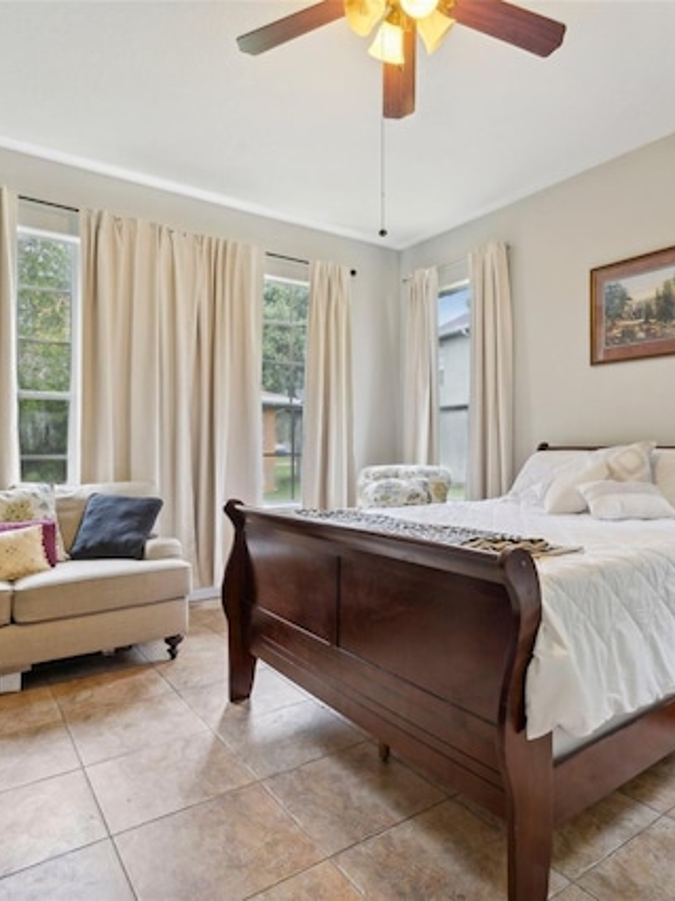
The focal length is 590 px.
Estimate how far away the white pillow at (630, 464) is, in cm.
305.5
